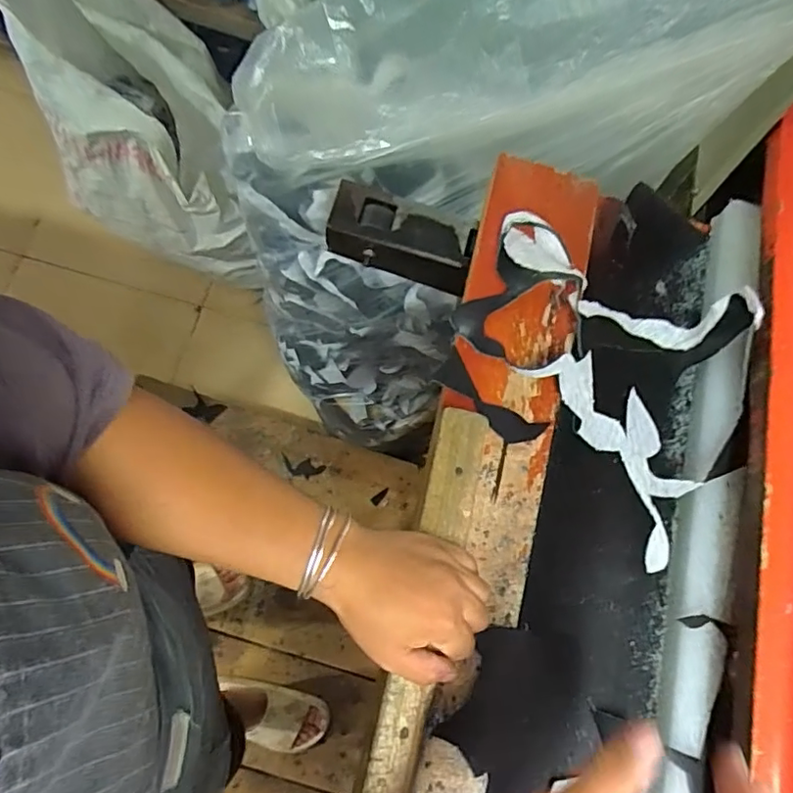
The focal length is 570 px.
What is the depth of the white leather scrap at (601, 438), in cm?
52.6
